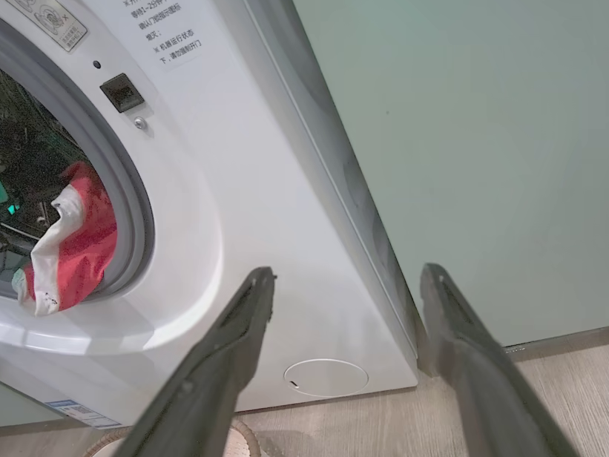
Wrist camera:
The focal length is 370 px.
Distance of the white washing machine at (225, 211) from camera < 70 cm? yep
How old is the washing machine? The photo doesn't show how old it is.
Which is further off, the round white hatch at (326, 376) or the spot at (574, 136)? the round white hatch
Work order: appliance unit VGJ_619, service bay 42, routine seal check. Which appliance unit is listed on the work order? VGJ_619
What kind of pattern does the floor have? A wood-grain pattern
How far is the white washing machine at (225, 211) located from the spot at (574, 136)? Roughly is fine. about 27 cm
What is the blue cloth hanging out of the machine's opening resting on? The cloth is red and white, not blue; it rests on the door opening's grey rim.
